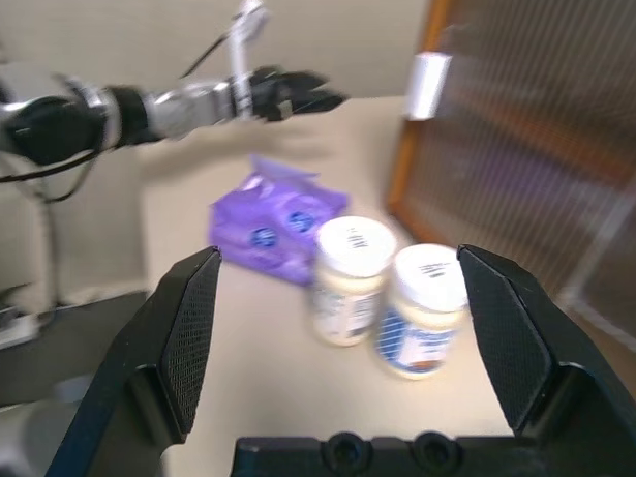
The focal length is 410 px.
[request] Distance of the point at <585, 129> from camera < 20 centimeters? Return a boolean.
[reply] false
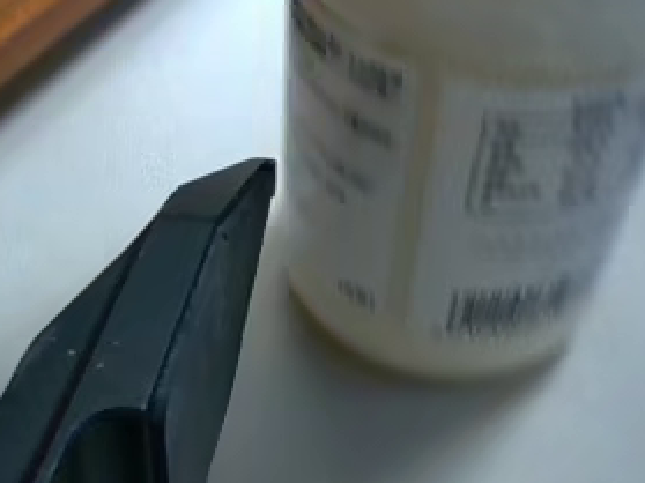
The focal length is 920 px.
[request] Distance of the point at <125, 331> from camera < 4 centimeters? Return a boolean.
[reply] false
